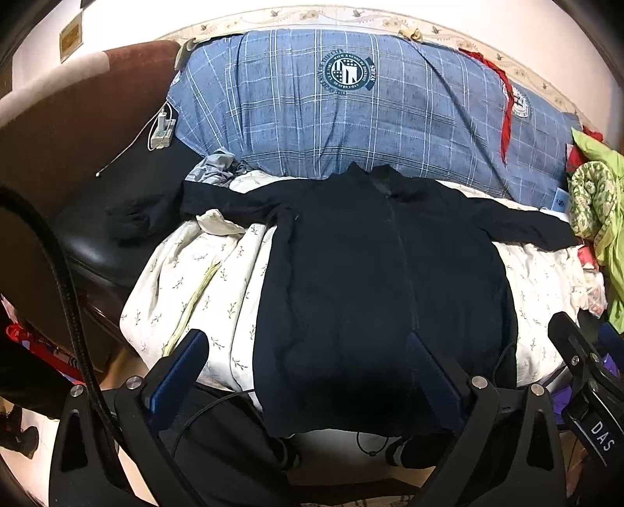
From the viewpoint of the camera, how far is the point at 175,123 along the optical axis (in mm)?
601

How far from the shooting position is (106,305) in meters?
0.395

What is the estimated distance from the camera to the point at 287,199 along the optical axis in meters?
0.512

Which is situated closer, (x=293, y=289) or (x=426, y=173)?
(x=293, y=289)

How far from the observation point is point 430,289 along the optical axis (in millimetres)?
365

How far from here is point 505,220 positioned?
45.5 centimetres

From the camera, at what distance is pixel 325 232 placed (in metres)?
0.449

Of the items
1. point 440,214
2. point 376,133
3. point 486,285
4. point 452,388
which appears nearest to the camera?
point 452,388

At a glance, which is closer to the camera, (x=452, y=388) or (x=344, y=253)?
(x=452, y=388)

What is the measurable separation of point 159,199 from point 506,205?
0.934m

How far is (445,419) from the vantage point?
2.55 inches

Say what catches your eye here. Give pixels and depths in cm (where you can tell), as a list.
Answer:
- cream leaf-print sheet (203, 281): 37.3 cm
- blue plaid duvet (351, 117): 56.0 cm
- black seat (90, 242)

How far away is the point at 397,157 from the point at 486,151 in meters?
0.300

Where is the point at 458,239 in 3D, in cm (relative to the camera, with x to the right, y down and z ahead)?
(31.8, -4.6, 43.3)

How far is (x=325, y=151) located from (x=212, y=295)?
47.7 cm

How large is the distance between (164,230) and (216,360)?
0.892 feet

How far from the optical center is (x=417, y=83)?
0.483 meters

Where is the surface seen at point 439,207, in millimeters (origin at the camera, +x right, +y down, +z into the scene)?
(319, -129, 505)
